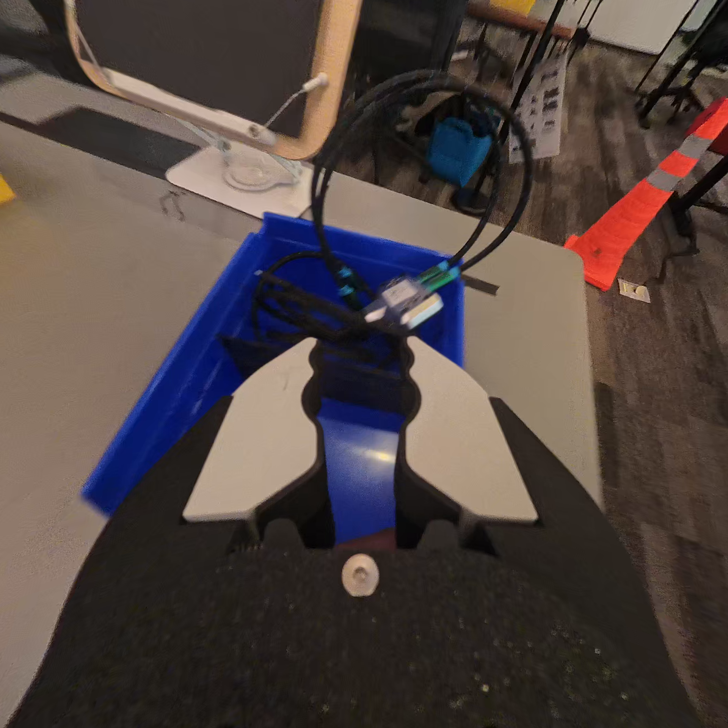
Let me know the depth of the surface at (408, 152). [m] 2.02 m
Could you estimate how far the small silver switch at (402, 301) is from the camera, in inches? 11 in
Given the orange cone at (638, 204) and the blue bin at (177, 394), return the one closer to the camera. the blue bin
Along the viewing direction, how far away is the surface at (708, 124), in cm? 110 cm
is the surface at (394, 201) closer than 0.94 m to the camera yes
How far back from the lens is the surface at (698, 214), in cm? 210 cm
